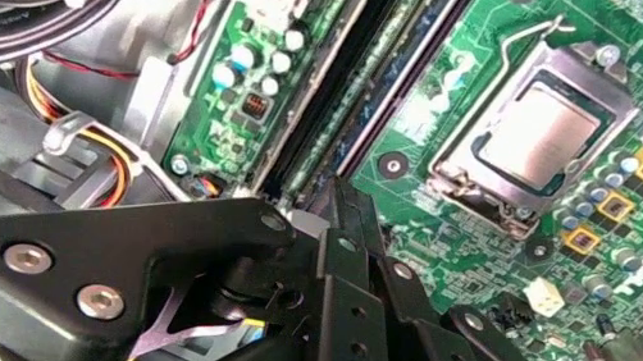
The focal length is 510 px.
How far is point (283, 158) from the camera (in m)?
0.192
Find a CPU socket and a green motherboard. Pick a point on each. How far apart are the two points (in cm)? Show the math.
CPU socket: pixel (541, 129), depth ≈ 18.4 cm
Green motherboard: pixel (538, 176), depth ≈ 19.3 cm
Gap in the image plane ≈ 1.6 cm
Depth gap = 19.3 − 18.4 = 0.9 cm
Total distance = √(gap in the image plane² + depth gap²) = √(1.6² + 0.9²) = 1.8 cm
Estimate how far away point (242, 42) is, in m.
0.178
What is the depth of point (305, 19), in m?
0.169
